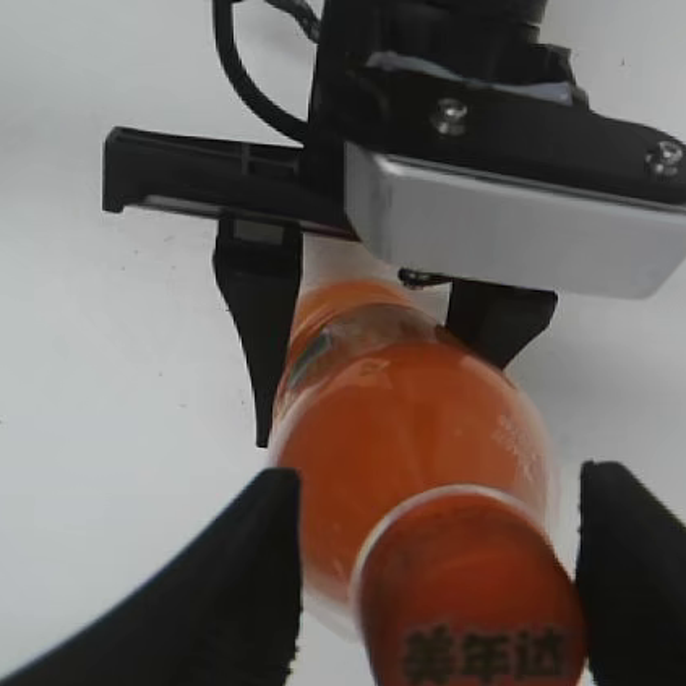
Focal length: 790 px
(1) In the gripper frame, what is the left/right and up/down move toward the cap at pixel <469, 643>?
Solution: 0.3 cm to the right / 0.3 cm down.
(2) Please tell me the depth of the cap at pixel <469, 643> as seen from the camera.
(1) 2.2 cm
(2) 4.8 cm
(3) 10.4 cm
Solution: 3
